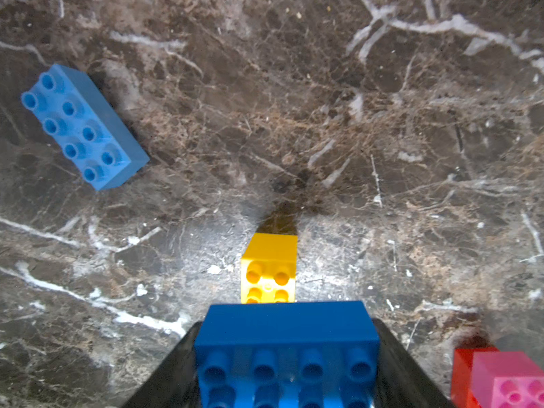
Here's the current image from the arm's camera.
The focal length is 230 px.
depth difference (point (395, 175) farther than point (315, 311)) (millimetres)	58
point (296, 365) depth value (millimetres)	79
farther of point (56, 265) and point (389, 13)	point (56, 265)
point (205, 56) depth (from camera) (millimetres)	146
point (189, 20) observed depth (millimetres)	143
line length point (189, 20) to point (205, 56) (millimetres)	20
